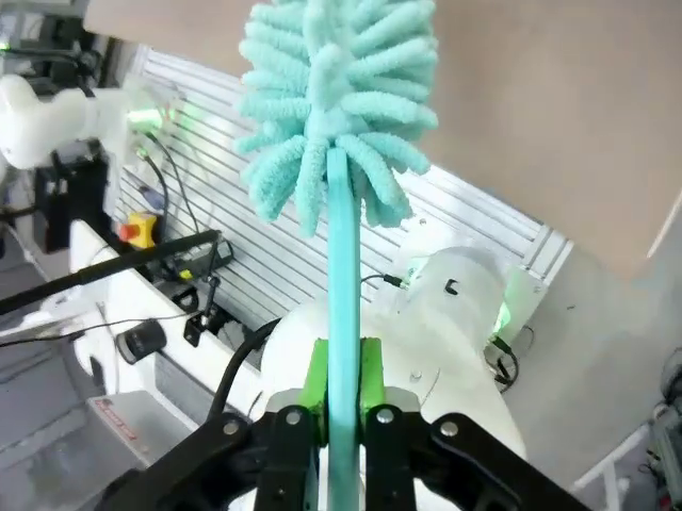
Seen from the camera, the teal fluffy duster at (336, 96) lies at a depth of 0.114 m.
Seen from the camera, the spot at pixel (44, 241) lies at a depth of 1.776 m.
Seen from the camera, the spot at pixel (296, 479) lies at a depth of 0.081 m.
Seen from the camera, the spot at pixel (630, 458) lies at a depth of 1.202 m.
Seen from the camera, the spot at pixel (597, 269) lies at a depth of 1.147 m.
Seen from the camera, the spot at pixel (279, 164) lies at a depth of 0.124 m.
